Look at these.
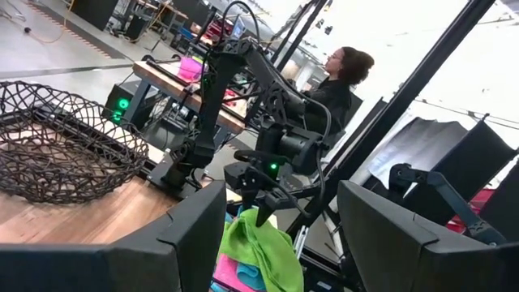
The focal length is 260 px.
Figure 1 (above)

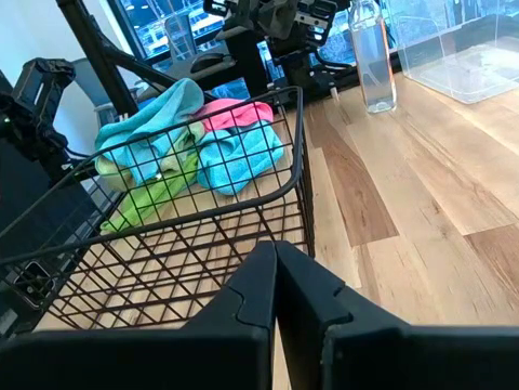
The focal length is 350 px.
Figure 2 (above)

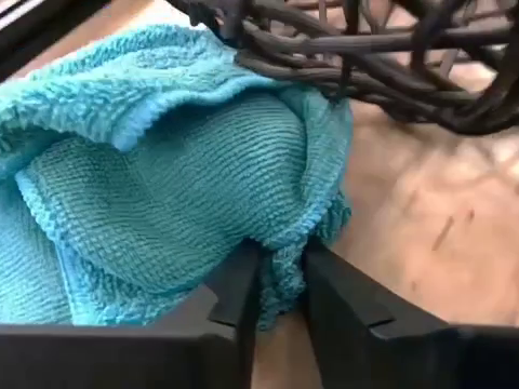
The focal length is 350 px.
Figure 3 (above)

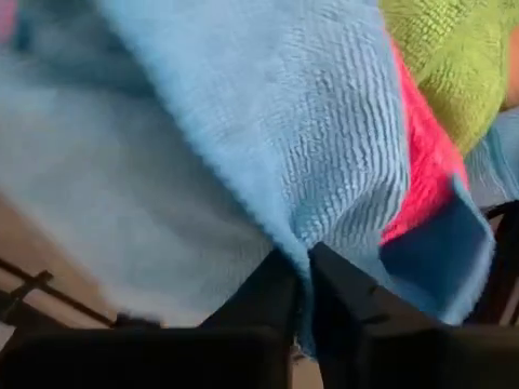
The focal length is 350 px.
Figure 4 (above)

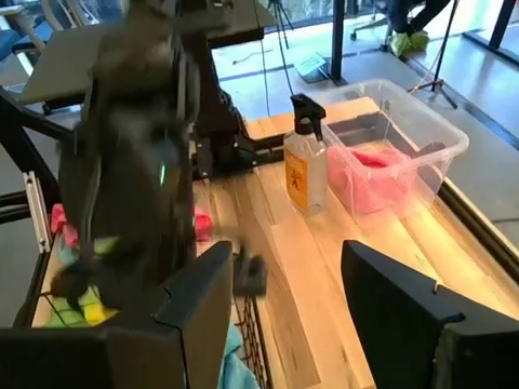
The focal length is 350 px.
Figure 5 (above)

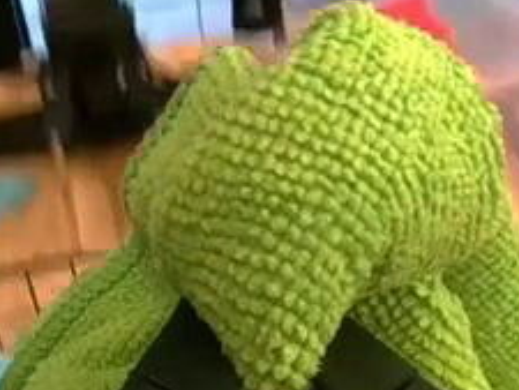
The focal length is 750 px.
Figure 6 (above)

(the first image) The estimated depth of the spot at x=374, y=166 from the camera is 3.52 m.
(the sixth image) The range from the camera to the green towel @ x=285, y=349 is 0.08 m.
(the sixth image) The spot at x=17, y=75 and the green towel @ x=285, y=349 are 0.89 m apart.
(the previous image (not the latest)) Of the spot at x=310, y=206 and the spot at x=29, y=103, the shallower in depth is the spot at x=310, y=206.
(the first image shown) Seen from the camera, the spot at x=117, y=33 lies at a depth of 5.04 m.
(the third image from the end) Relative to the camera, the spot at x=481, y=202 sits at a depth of 0.16 m.
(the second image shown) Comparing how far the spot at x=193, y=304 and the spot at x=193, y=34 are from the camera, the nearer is the spot at x=193, y=304.
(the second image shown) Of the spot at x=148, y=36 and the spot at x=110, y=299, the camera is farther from the spot at x=148, y=36.
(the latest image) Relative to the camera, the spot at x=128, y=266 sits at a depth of 0.11 m.
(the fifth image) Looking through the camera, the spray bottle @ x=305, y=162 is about 0.57 m away.
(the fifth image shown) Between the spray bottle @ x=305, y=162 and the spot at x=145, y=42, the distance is 0.34 m.
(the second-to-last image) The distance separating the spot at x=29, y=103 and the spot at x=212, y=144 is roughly 0.65 m.
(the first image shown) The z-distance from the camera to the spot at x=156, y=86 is 1.65 m.
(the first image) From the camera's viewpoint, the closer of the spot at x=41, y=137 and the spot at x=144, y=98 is the spot at x=41, y=137.
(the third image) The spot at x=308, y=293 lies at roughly 0.09 m from the camera.
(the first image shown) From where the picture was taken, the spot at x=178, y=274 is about 0.06 m away.
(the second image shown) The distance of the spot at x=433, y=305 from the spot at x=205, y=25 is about 3.73 m.
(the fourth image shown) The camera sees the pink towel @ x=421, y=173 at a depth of 0.11 m.
